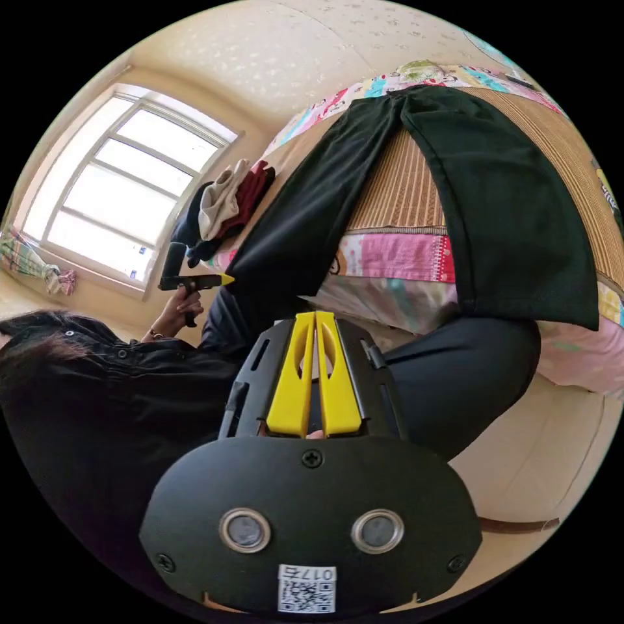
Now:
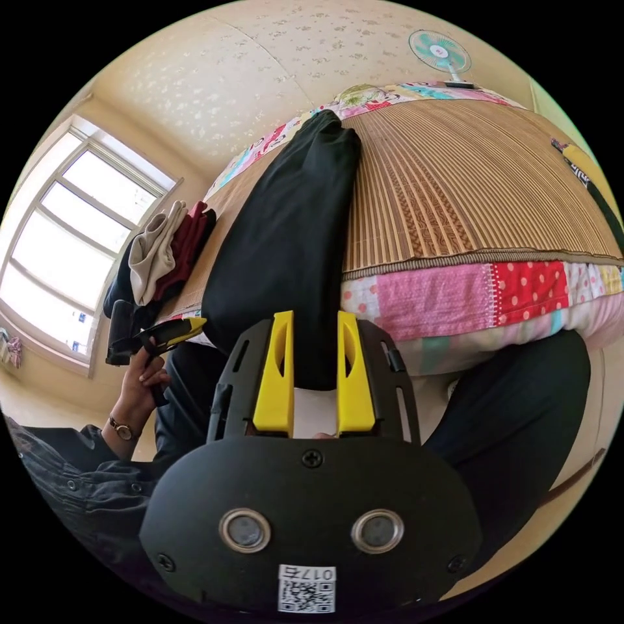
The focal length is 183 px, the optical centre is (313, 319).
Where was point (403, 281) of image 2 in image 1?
[378, 239]
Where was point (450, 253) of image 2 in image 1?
[414, 225]
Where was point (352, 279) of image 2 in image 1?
[350, 234]
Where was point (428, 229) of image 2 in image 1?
[408, 208]
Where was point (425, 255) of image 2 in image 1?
[397, 225]
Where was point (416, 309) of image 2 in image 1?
[383, 257]
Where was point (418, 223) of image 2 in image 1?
[404, 203]
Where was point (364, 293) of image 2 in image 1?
[355, 244]
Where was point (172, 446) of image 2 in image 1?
[216, 337]
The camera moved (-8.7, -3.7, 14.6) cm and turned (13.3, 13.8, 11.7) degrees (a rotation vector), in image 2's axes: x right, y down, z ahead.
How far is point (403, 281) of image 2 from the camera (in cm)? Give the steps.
Same point in image 1: (378, 239)
Lens distortion: too large to triangulate
Estimated depth ≈ 19.1 cm
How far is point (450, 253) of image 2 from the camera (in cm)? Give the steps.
Same point in image 1: (414, 225)
Lens distortion: too large to triangulate
Estimated depth ≈ 16.8 cm
